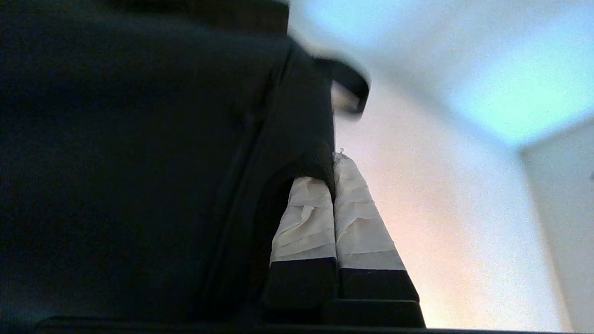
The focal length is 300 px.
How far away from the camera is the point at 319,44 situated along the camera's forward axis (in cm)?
44.9
